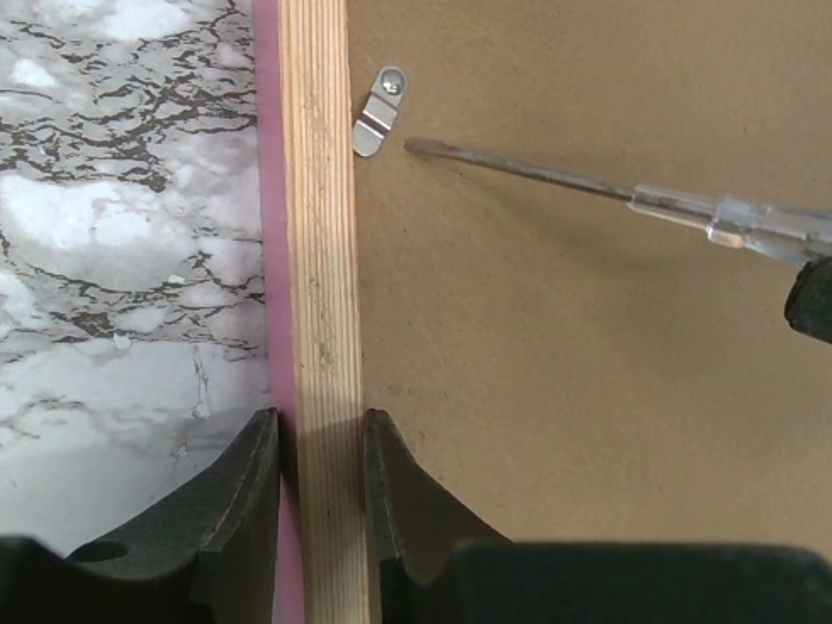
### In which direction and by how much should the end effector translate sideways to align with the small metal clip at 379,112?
Right by 13mm

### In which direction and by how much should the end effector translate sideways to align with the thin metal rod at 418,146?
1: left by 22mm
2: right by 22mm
2

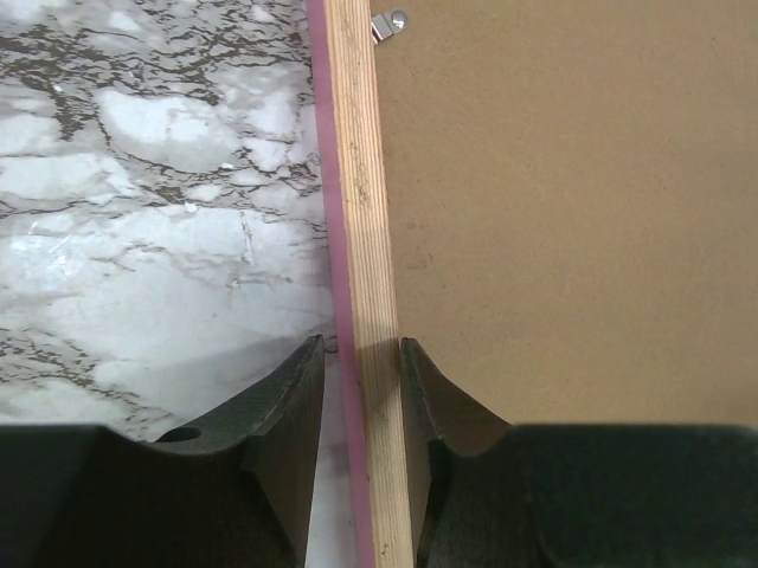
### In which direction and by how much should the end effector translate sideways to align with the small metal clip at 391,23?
Right by 10mm

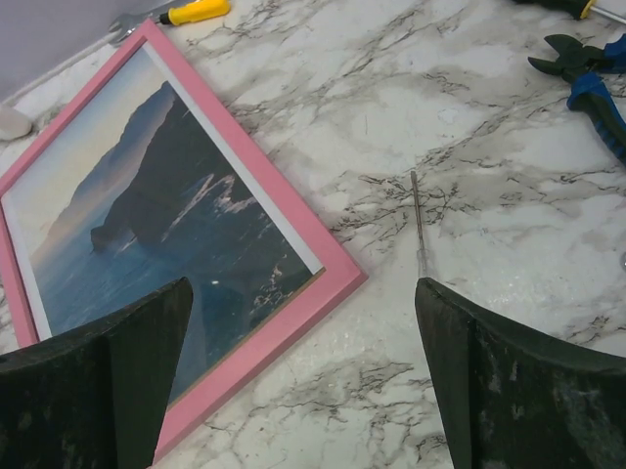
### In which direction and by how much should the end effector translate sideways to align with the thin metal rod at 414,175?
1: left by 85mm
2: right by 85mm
2

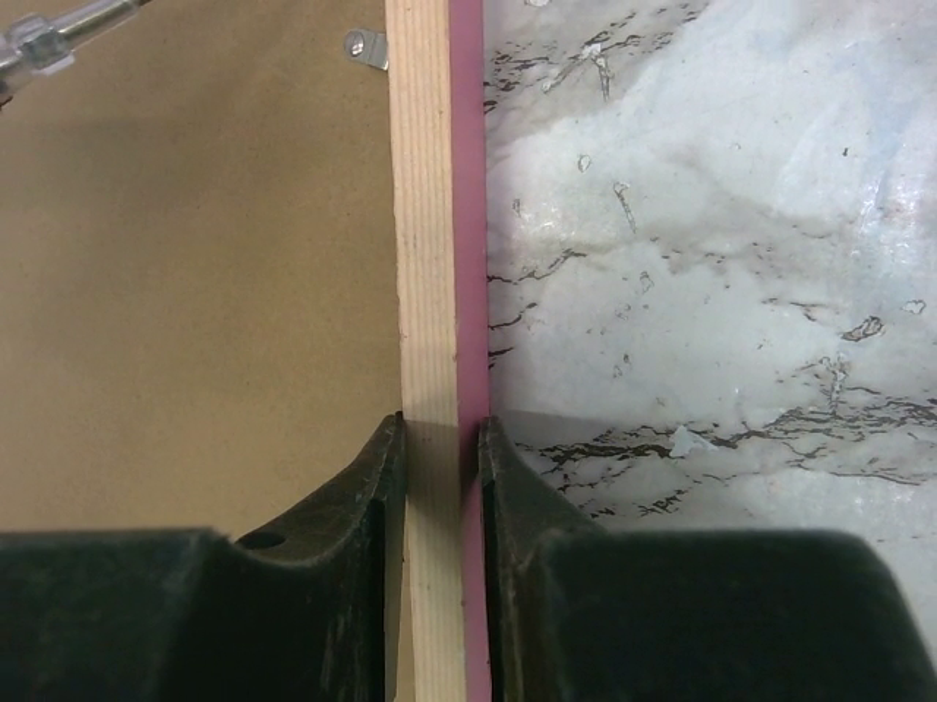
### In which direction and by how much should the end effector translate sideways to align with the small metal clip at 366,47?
Left by 20mm

